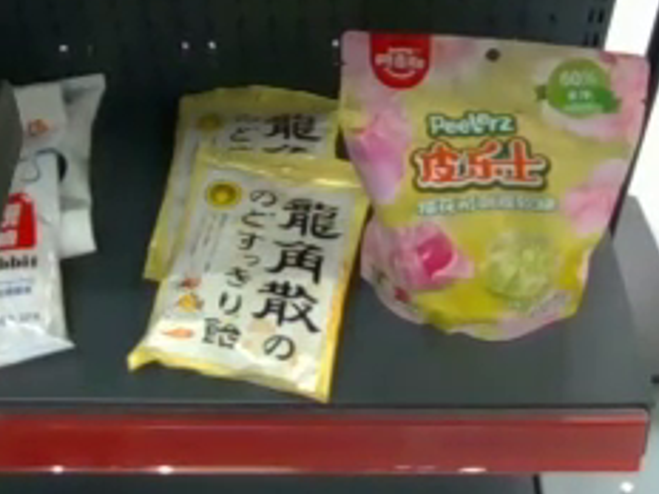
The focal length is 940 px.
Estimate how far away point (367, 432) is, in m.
0.58
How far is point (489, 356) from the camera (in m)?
0.61
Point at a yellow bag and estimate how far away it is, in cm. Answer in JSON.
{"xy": [242, 327], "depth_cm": 60.0}
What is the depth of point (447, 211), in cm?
56.4
